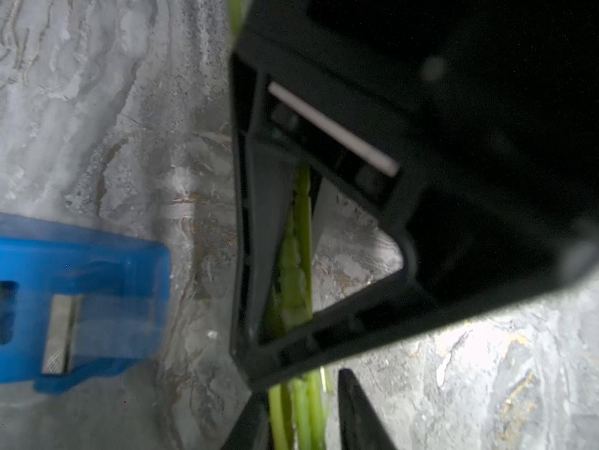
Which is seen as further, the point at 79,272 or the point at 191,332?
the point at 191,332

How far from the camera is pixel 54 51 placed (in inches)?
4.80

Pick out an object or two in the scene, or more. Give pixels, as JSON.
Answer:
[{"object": "blue dispenser", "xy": [94, 265]}]

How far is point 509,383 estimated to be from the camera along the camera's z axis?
0.392 feet

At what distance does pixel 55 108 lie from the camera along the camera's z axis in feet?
0.408

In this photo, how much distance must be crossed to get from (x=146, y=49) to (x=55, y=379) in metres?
0.130

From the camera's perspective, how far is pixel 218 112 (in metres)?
0.118

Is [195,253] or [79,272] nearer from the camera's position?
[79,272]

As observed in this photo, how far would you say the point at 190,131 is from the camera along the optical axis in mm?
120

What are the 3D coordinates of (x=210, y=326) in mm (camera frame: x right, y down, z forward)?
(-43, 46, 127)

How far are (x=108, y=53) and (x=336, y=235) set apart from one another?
0.438 feet

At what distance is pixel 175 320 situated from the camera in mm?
129

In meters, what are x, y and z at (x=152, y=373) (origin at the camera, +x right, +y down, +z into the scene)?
(-0.072, 0.068, 0.132)

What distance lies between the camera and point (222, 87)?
0.117 metres

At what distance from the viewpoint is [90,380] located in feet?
0.443

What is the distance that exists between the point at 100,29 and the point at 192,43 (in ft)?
0.145

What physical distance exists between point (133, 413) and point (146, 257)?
0.083 meters

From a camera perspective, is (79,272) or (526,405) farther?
(526,405)
